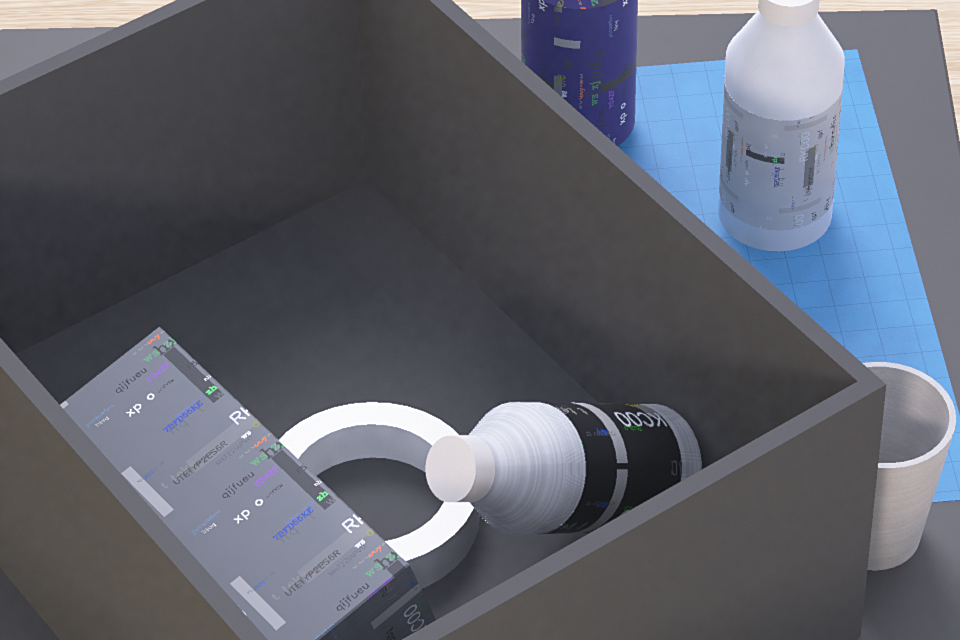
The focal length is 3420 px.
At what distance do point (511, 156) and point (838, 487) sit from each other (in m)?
0.261

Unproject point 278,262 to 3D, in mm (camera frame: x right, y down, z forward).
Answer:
(-104, -30, 1766)

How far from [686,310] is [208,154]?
0.286m

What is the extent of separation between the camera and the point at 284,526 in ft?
4.931

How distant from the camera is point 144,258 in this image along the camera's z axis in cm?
173.9

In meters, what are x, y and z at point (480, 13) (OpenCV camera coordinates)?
(0.000, -0.260, 2.908)

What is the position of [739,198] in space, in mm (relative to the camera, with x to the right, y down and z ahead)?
(133, -62, 1756)

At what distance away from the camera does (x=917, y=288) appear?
1.750 metres

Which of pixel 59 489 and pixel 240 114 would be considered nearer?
pixel 59 489

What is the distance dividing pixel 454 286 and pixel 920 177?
0.259 m

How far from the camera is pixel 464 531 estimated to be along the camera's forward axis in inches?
63.42

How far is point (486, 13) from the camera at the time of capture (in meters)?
2.907

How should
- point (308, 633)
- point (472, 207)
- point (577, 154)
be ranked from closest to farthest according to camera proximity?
1. point (308, 633)
2. point (577, 154)
3. point (472, 207)

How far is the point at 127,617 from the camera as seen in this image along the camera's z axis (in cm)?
149.0

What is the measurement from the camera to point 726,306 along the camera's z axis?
153.9 cm

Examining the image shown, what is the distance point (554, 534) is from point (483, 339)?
135mm

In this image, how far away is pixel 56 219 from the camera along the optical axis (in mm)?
1682

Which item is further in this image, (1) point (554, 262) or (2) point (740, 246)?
(2) point (740, 246)

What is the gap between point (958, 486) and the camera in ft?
5.429

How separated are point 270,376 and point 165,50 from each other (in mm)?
173

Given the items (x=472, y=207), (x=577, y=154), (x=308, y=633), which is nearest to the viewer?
(x=308, y=633)

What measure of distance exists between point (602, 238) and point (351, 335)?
6.91 inches
